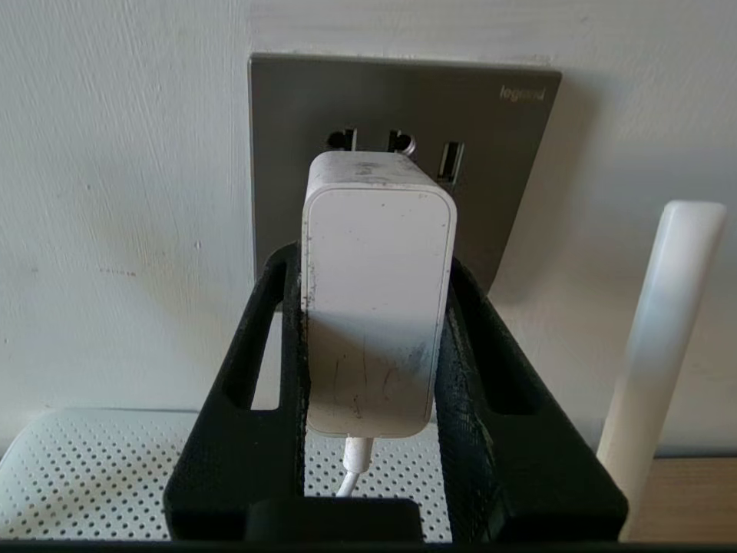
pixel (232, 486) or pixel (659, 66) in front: Pixel (232, 486).
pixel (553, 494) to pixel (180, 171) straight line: 0.138m.
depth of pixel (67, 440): 0.206m.
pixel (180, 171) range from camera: 0.157m.
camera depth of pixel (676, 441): 0.268m.
